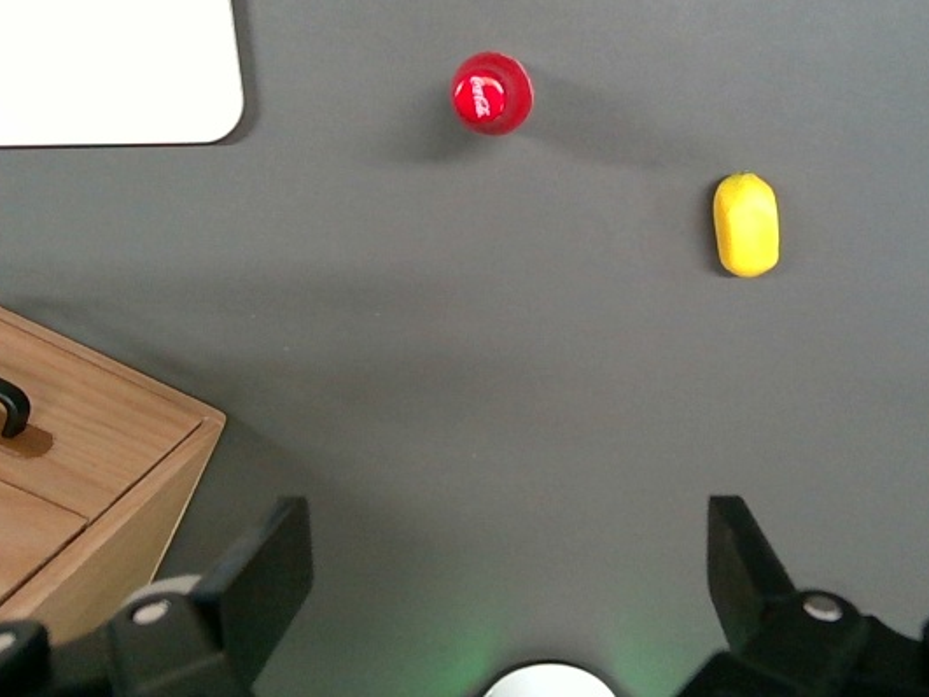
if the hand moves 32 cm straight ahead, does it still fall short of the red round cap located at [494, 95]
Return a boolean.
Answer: False
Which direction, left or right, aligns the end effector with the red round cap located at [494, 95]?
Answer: Left
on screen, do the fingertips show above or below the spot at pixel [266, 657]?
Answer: Above
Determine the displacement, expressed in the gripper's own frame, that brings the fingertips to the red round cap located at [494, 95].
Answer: Left by 1.7 cm / up by 12.1 cm / forward by 20.7 cm
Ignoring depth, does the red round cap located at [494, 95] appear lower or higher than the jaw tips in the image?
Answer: Higher
